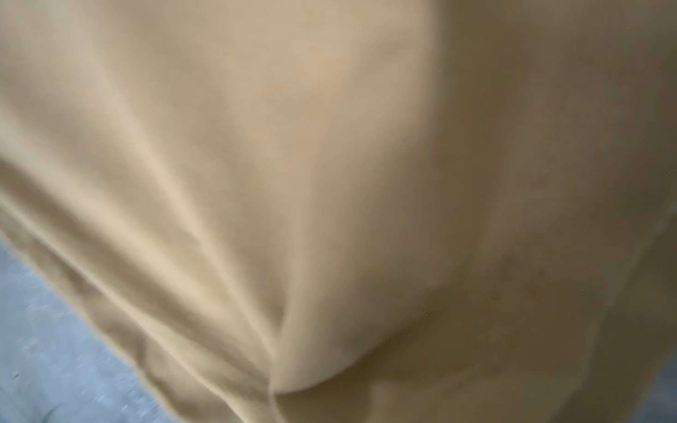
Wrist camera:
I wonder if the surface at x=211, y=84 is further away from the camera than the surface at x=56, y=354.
No.
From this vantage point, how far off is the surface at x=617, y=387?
I'd estimate 7cm.
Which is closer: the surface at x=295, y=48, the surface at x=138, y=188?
The surface at x=295, y=48 sits closer.
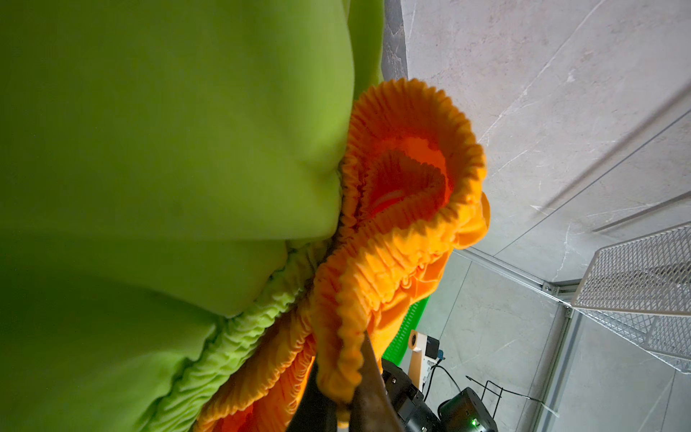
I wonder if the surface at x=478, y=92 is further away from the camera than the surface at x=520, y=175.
No.
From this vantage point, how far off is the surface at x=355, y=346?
I'd estimate 6cm.
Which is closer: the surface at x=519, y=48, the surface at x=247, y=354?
The surface at x=247, y=354 sits closer.
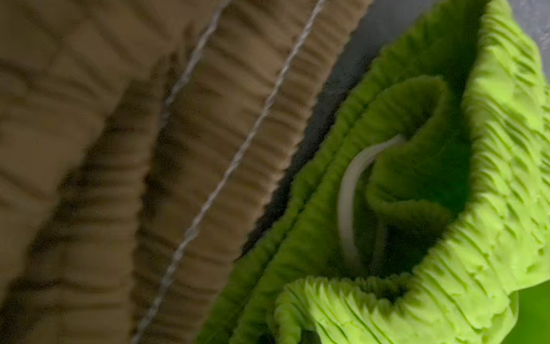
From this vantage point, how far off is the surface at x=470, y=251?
I'd estimate 8cm.
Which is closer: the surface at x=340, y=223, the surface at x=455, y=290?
The surface at x=455, y=290 sits closer.
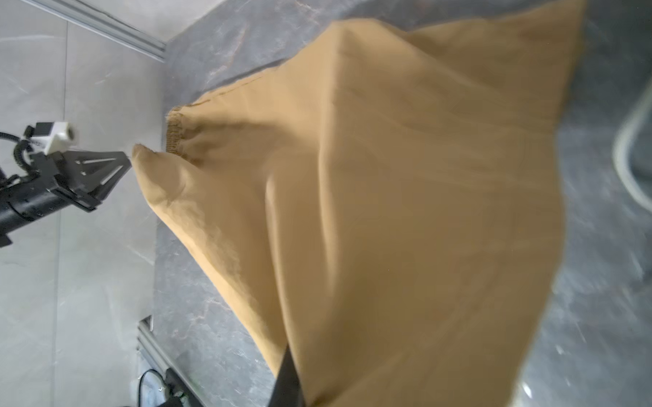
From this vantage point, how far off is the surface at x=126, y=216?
I'd estimate 62cm.
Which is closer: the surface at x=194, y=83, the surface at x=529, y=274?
The surface at x=529, y=274 sits closer.
